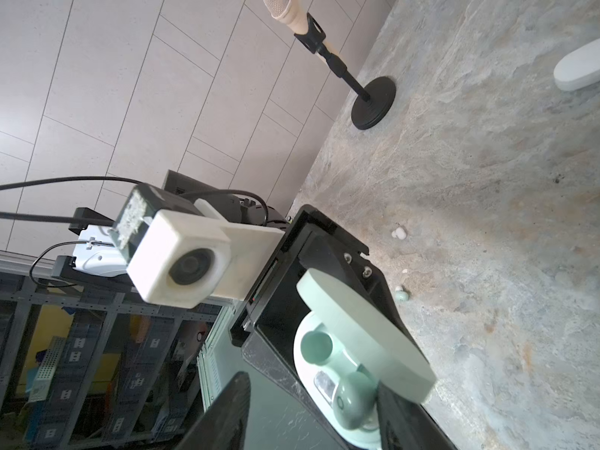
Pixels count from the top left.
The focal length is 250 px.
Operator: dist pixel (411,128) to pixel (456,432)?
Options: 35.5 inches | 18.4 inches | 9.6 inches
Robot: 18.4 inches
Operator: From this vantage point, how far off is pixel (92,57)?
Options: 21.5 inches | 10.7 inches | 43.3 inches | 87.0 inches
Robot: 21.5 inches
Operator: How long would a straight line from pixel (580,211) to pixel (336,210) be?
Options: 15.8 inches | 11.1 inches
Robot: 15.8 inches
